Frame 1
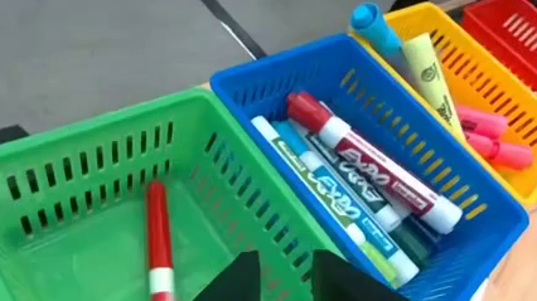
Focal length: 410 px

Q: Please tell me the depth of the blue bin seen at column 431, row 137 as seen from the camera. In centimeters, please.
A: about 24.0 cm
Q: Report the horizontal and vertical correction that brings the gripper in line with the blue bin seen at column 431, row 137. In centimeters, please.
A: 9.5 cm to the right, 0.8 cm up
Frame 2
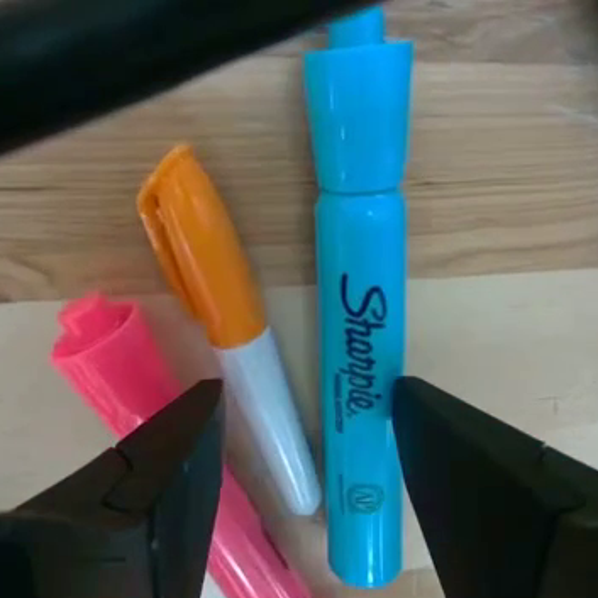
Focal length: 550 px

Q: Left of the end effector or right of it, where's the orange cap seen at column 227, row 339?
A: left
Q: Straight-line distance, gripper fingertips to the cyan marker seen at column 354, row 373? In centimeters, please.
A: about 1.0 cm
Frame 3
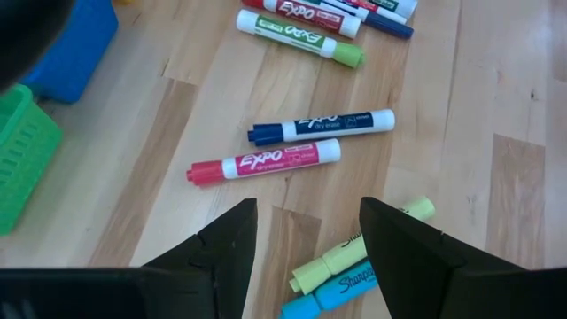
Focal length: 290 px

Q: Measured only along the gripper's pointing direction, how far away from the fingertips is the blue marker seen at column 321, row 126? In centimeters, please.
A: about 13.1 cm
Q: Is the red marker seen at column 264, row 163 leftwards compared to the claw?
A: yes
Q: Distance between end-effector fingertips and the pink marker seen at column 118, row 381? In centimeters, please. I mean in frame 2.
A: about 3.9 cm
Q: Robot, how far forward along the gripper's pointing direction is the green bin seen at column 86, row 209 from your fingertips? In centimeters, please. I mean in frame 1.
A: about 8.3 cm
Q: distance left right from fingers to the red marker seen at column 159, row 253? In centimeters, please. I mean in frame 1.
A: 5.3 cm to the left
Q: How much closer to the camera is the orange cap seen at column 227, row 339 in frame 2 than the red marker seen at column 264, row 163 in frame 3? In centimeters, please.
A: 11.6 cm
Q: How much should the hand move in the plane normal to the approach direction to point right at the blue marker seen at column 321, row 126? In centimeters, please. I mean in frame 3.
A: 1.8 cm to the right, 0.3 cm up
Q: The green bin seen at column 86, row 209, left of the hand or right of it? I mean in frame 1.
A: left
